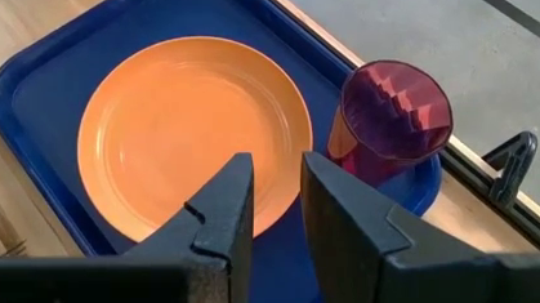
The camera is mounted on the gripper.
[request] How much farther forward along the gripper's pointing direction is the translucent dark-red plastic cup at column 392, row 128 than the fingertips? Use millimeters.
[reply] 204 mm or so.
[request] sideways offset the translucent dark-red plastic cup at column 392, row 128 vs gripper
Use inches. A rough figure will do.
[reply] That's 4 in to the right.
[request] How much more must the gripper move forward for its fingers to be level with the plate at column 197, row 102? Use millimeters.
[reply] The plate at column 197, row 102: 369 mm.
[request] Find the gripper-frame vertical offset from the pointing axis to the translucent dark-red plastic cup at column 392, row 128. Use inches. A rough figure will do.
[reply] You'd move 3 in down.
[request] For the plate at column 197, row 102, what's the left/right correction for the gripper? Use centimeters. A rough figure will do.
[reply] Looks like 6 cm to the left.
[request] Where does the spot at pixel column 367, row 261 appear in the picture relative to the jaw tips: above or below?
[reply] The spot at pixel column 367, row 261 appears below the jaw tips in the picture.
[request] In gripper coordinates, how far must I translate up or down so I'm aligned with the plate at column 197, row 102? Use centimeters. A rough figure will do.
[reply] Move 12 cm down.
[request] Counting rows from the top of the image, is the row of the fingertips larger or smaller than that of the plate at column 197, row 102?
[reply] The row number is larger for the fingertips.
